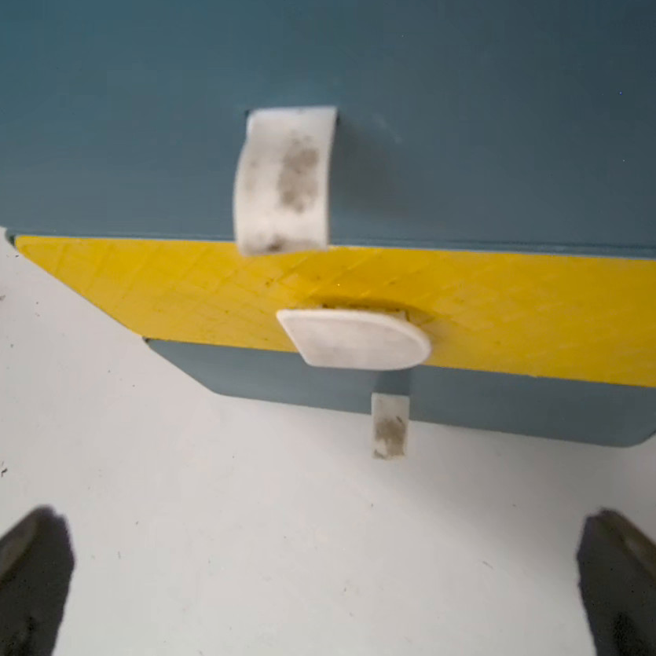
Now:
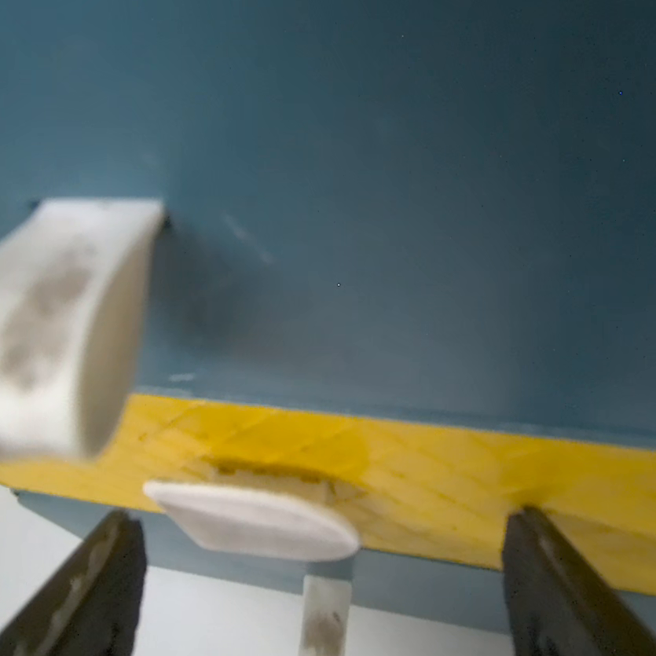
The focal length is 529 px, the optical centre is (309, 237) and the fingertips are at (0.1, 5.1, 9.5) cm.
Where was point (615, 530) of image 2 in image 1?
[618, 334]
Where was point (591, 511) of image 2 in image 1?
[601, 320]
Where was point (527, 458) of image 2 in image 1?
[555, 280]
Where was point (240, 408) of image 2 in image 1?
[352, 251]
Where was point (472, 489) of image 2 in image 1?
[514, 309]
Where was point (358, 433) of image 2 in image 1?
[434, 267]
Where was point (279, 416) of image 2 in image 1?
[379, 256]
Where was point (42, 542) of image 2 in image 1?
[166, 360]
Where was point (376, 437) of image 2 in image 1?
[447, 270]
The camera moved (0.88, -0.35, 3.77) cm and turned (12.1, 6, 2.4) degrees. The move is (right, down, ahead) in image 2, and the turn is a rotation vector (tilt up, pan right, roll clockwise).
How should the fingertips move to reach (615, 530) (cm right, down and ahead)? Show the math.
In image 1: (618, 334)
Lens distortion: small, but non-square pixels can throw off triangulation
Depth by eye ~ 9.4 cm
Right of the camera ~ 5.5 cm
Down from the camera ~ 4.9 cm
From the fingertips = (right, down, depth) - fingertips = (5.5, 4.9, 9.4) - (0.1, 5.1, 9.5) = (5.4, -0.2, -0.1) cm
Between the fingers? no
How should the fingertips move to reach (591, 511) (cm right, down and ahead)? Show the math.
In image 1: (601, 320)
Lens distortion: small, but non-square pixels can throw off triangulation
Depth by eye ~ 9.0 cm
Right of the camera ~ 4.8 cm
Down from the camera ~ 4.4 cm
From the fingertips = (right, down, depth) - fingertips = (4.8, 4.4, 9.0) - (0.1, 5.1, 9.5) = (4.7, -0.7, -0.5) cm
Between the fingers? maybe
